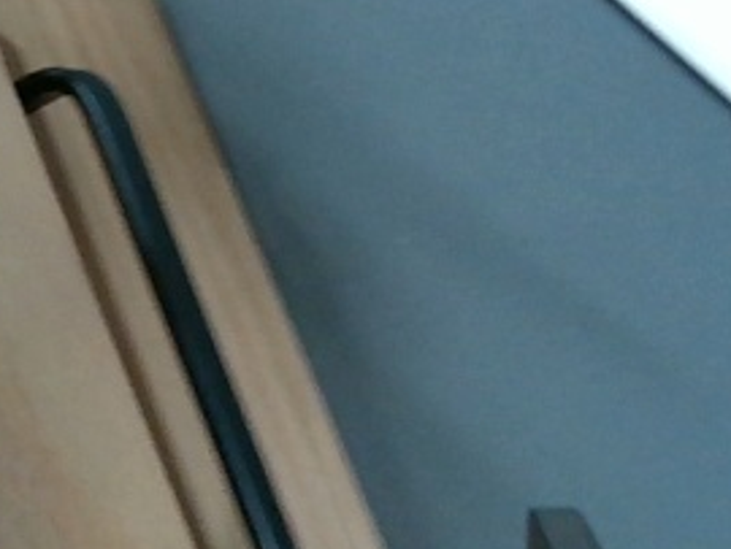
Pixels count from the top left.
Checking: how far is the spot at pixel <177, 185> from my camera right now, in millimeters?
368 millimetres
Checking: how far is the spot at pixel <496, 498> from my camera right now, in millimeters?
402 millimetres
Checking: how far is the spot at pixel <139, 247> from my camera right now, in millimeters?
277 millimetres
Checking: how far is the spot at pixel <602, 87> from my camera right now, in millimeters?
367 millimetres
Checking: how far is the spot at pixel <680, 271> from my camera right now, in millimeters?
369 millimetres
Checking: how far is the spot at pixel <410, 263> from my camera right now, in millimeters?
398 millimetres
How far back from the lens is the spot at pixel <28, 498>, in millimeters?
202 millimetres
